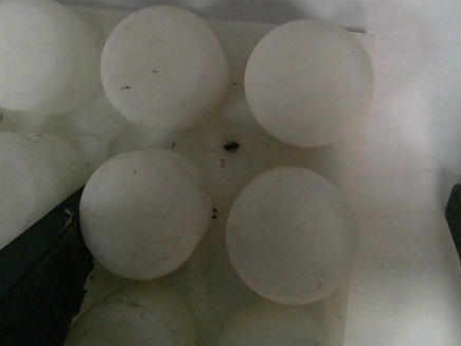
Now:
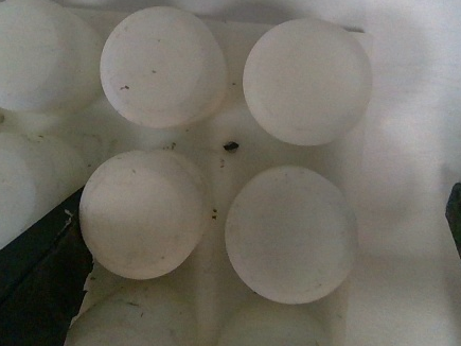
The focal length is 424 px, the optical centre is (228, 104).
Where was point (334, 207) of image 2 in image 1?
moved
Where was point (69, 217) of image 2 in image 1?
on the gripper
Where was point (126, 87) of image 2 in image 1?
moved
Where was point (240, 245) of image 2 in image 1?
moved
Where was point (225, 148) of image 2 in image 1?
moved
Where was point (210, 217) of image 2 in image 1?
moved
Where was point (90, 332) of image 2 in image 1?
moved
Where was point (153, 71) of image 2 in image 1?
moved
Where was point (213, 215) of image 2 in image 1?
moved
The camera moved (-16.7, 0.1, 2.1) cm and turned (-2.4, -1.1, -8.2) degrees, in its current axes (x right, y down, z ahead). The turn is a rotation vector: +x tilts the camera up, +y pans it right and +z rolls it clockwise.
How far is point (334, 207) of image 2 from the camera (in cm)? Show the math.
Match in image 1: it moved, so can't triangulate
Estimated depth ≈ 8.2 cm
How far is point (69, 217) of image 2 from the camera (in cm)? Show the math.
Match in image 1: it moves with the camera, so can't triangulate
Estimated depth ≈ 8.5 cm
